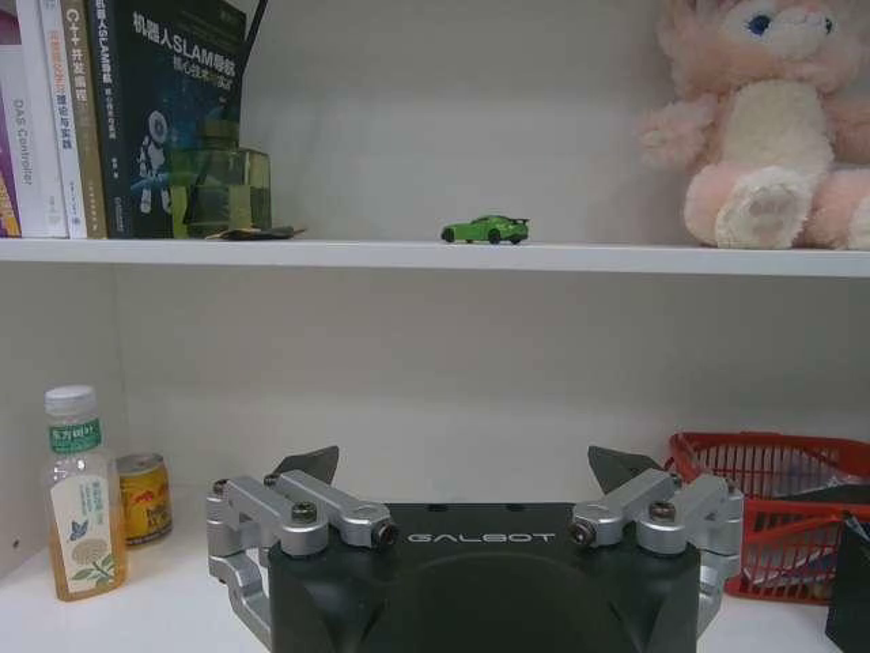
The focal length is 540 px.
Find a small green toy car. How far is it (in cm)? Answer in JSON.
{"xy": [485, 229], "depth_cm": 46.3}
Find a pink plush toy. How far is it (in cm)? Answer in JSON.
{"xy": [761, 123], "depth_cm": 47.4}
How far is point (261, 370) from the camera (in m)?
0.702
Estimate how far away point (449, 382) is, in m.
0.682
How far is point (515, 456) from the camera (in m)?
0.692
